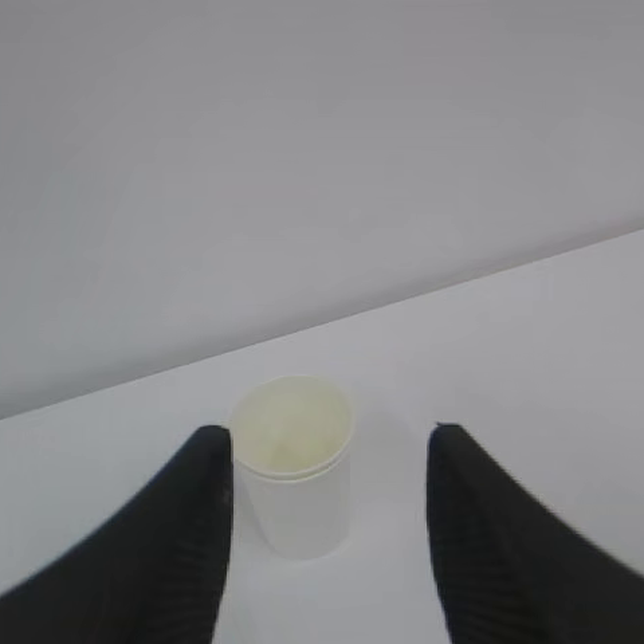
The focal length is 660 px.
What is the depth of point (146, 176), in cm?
44.5
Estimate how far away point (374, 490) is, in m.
0.415
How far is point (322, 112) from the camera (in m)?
0.460
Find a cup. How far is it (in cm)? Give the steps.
Location: (293, 423)
Endpoints: (291, 376), (291, 557)
Apparent size = 557 - 376 = 181 px
Physical size ≈ 10.3 cm
Distance = focal length * physical size / apparent size = 660 * 10.3 / 181 = 37.6 cm
